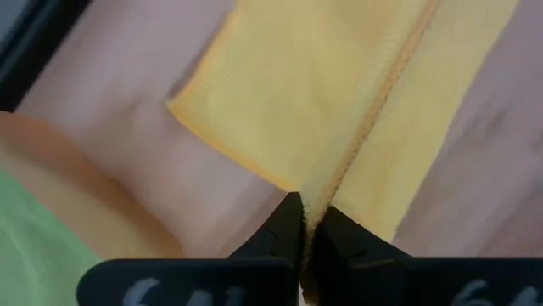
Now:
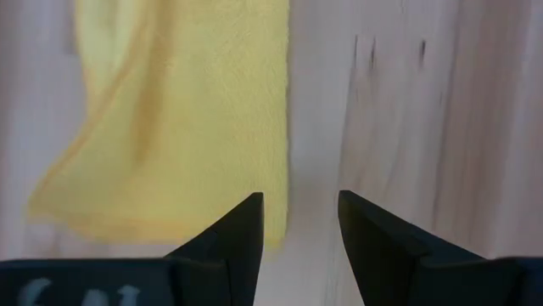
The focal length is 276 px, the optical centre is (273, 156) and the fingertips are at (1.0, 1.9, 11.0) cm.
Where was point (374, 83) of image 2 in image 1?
[488, 139]
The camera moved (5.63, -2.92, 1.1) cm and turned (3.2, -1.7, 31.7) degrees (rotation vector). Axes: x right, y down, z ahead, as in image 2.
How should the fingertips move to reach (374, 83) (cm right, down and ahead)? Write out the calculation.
Match in image 1: (488, 139)
Lens distortion: small
Corrected for the turn = (488, 139) rotated by (-3.2, 1.7, -31.7) degrees = (460, 40)
Shift in x = 460 - 374 = 86 px
Pixels from centre = 460 - 273 = 187 px
Depth = (focal length * move right - pixels from centre * move ahead) / shift = (276 * 5.63 - 187 * 1.1) / 86 = (1553.88 - 205.7) / 86 = 1348.18 / 86 = 15.7 cm
Right of the camera = (x - centre x) * depth / focal length = (374 - 273) * 15.7 / 276 = 5.7 cm
Down from the camera = (y - centre y) * depth / focal length = (83 - 156) * 15.7 / 276 = -4.2 cm
Offset = (right, down, depth) - fingertips = (5.7, -4.2, 15.7) - (1.0, 1.9, 11.0) = (4.7, -6.1, 4.7) cm
Between the fingers? no
